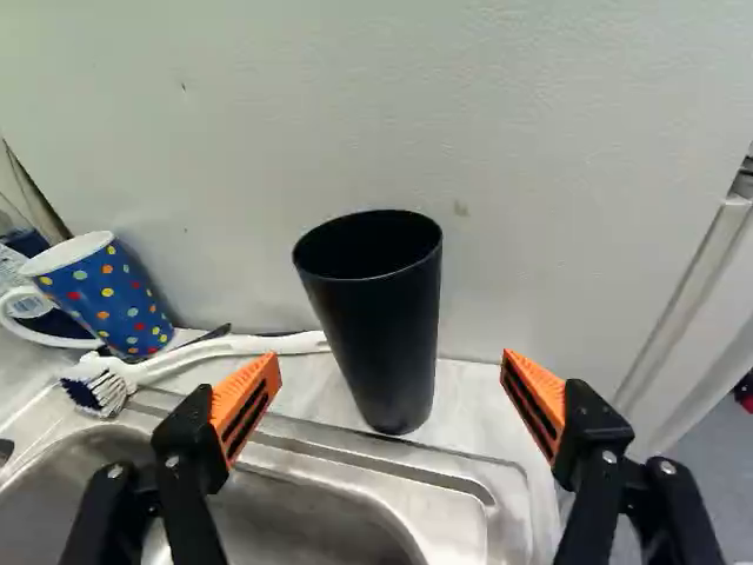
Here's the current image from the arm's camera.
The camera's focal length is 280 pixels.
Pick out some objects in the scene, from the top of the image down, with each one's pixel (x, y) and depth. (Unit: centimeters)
- blue polka dot mug: [91, 276]; 28.0 cm
- black cup: [371, 279]; 13.3 cm
- white dish brush: [100, 386]; 27.0 cm

